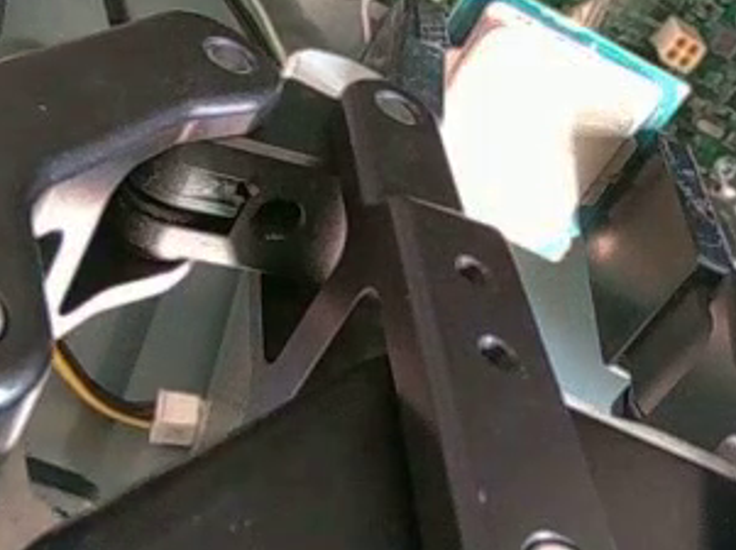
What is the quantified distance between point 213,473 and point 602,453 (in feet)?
0.119

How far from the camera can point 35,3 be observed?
289 mm

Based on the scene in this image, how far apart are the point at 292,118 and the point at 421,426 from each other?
0.165 ft

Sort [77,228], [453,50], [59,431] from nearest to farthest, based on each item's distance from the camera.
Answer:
1. [77,228]
2. [453,50]
3. [59,431]

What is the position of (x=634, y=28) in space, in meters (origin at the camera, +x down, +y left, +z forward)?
(-0.071, -0.077, 0.269)

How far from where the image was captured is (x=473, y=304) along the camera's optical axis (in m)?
0.086

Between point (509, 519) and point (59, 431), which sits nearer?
point (509, 519)

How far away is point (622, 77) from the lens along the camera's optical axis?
142 millimetres

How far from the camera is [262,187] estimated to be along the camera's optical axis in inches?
4.29

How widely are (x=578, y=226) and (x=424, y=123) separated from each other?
5.4 cm

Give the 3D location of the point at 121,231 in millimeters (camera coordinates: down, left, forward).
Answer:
(-5, 27, 109)

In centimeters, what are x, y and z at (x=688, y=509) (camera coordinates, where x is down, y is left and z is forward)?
(2.1, -2.9, 8.6)

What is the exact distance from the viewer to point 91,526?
65 millimetres

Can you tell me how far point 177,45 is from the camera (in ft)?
0.346

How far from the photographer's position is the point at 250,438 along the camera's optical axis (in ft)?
0.244

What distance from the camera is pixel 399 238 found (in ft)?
0.291

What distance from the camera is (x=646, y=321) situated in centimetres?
13.0

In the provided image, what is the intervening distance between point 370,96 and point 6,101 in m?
0.042

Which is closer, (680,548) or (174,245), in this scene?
(680,548)

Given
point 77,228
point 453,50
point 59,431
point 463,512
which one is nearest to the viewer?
point 463,512

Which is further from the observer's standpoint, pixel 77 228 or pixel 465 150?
pixel 465 150

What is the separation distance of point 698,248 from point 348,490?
2.87 inches

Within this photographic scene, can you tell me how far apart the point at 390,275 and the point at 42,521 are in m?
0.034
